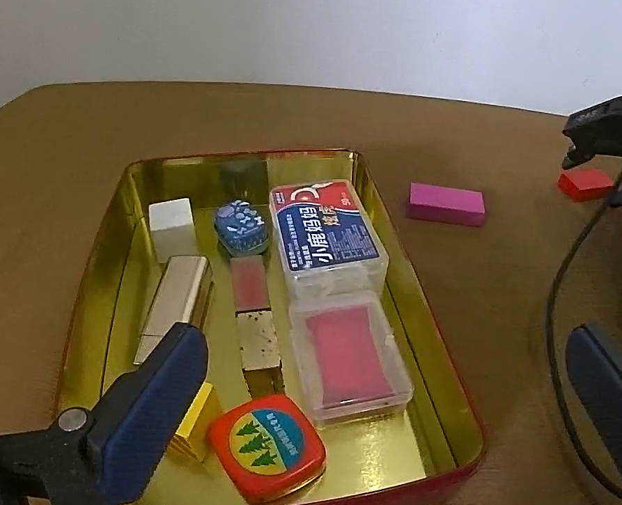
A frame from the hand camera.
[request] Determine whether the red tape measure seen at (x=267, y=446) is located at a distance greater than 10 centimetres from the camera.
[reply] Yes.
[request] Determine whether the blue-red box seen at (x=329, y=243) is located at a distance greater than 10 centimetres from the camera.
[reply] Yes.
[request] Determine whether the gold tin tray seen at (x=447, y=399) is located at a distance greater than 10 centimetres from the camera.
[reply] Yes.
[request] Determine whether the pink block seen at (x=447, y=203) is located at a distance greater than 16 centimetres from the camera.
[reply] Yes.
